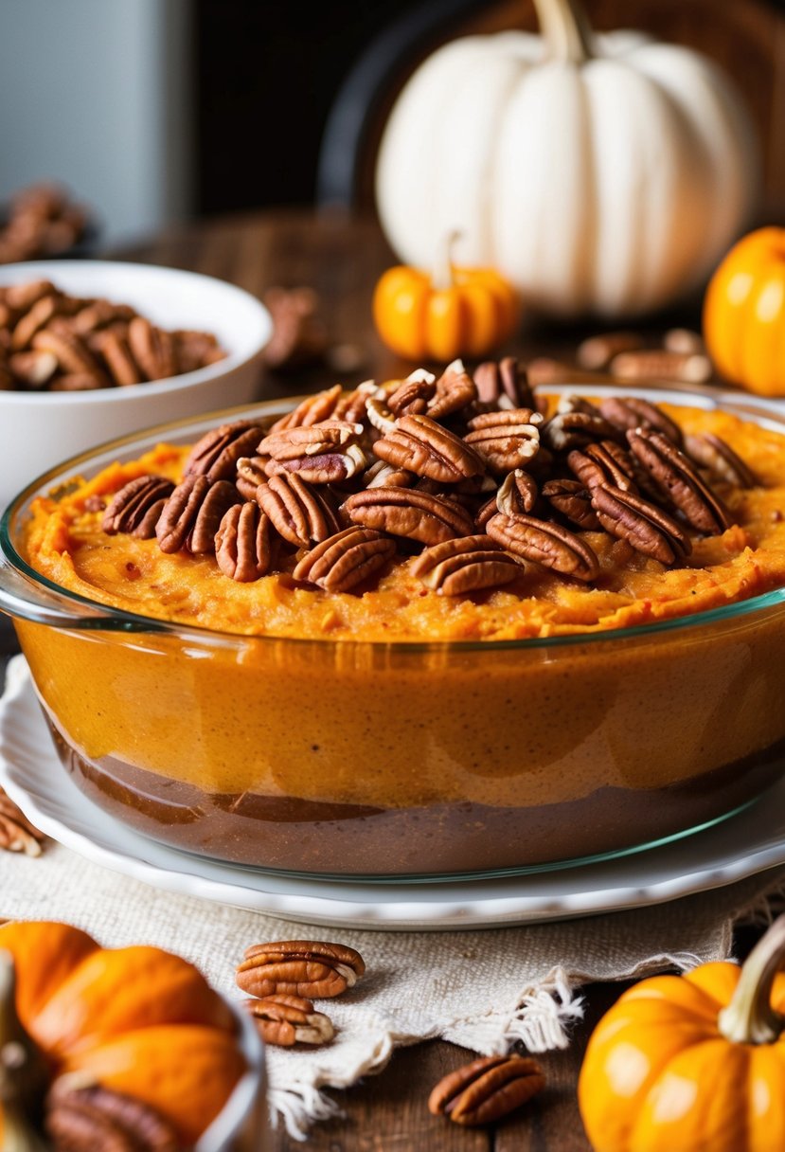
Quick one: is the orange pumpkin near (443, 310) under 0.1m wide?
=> Yes
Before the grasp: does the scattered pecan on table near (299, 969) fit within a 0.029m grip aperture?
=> Yes
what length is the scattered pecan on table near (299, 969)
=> Based on the photo, the length of the scattered pecan on table near (299, 969) is estimated at 0.035m.
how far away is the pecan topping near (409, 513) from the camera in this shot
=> The camera is separated from the pecan topping near (409, 513) by 0.607m.
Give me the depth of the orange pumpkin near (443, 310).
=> The z-distance from the camera to the orange pumpkin near (443, 310) is 0.940m.
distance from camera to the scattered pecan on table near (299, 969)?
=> Looking through the camera, the scattered pecan on table near (299, 969) is about 0.581m away.
